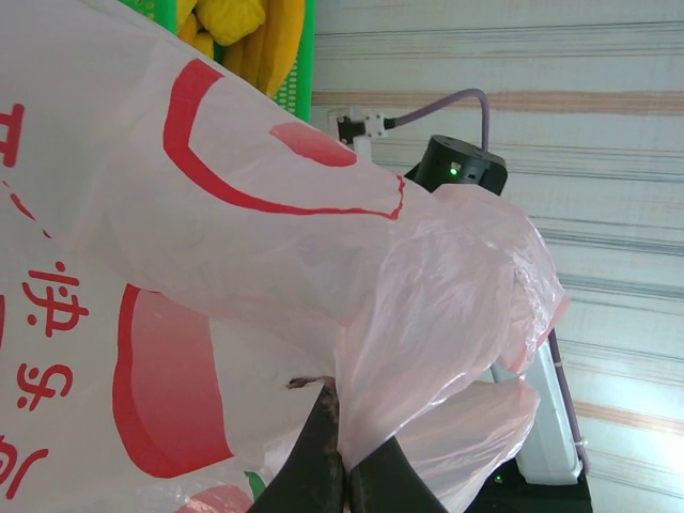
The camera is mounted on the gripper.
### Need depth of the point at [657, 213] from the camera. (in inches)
26.0 in

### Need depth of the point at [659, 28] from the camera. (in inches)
24.9 in

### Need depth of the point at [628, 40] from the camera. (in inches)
25.5 in

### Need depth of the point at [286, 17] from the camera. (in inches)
17.6 in

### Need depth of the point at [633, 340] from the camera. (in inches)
27.3 in

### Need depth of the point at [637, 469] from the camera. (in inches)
28.4 in

